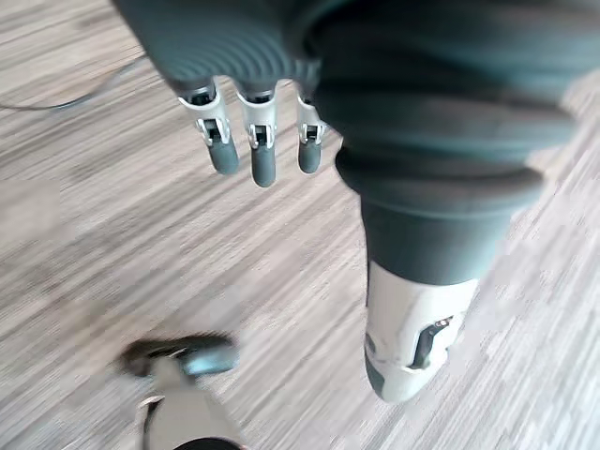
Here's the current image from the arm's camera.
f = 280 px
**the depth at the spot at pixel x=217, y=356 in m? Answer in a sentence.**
That's 0.548m.

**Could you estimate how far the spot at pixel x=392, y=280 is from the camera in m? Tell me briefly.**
Maybe 0.063m.

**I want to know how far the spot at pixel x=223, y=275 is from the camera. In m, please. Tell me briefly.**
Roughly 0.578m from the viewpoint.

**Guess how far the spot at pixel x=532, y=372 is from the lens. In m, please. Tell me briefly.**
Approximately 0.931m.

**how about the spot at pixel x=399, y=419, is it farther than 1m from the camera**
no

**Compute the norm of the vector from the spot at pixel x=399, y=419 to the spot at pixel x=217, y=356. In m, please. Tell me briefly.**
Roughly 0.492m in a straight line.

